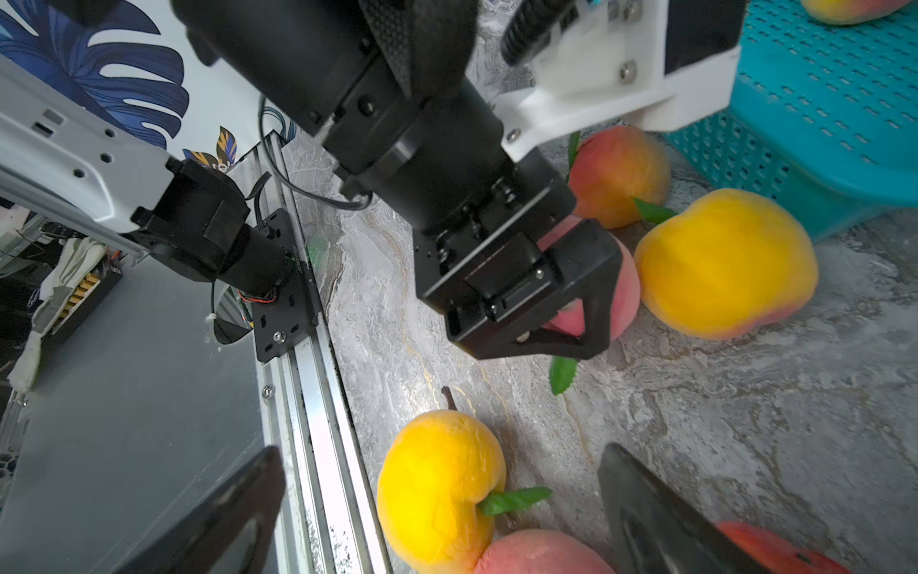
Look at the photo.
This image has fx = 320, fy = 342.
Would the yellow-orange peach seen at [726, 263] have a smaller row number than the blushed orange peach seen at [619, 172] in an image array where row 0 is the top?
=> No
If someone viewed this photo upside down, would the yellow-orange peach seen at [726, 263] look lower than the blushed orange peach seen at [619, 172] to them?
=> No
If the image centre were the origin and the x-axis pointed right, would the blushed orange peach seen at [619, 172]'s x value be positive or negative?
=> Positive
